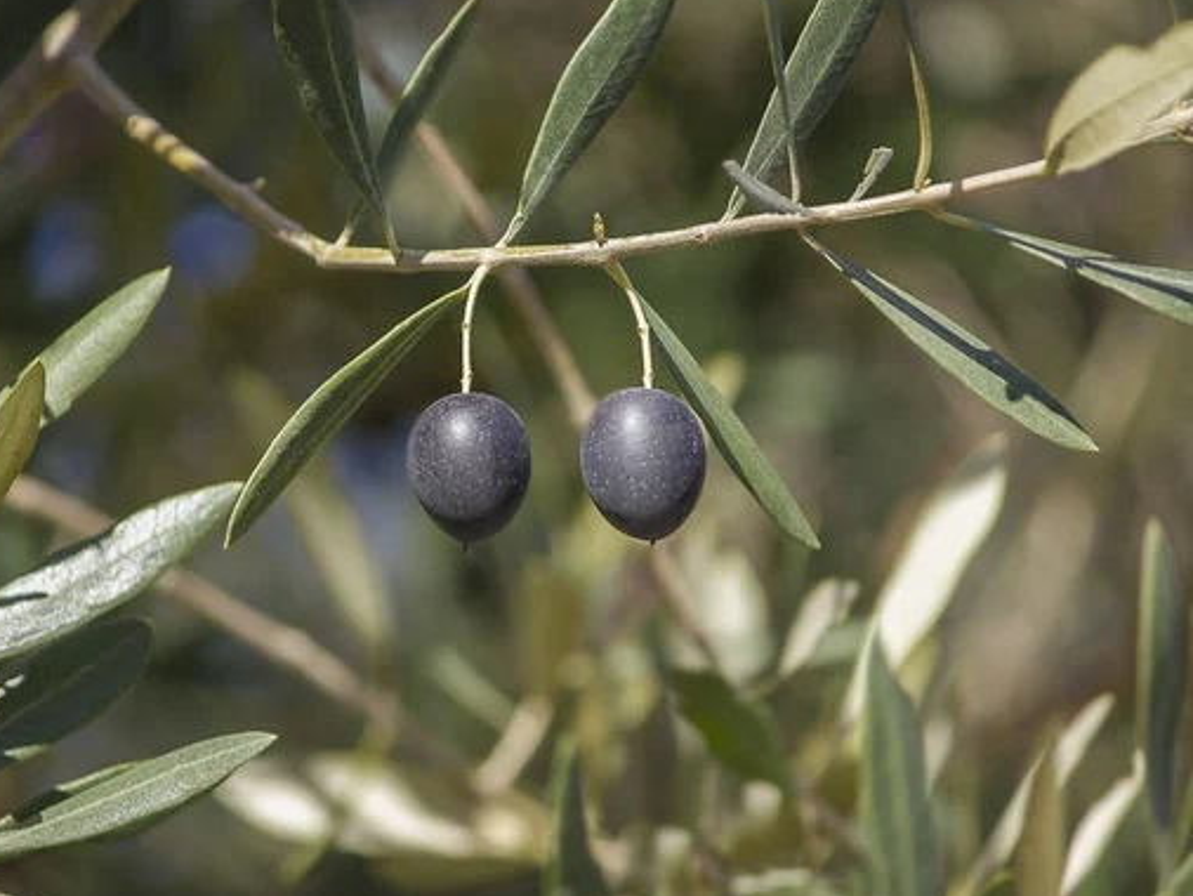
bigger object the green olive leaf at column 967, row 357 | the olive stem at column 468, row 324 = The green olive leaf
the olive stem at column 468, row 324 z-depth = 13 inches
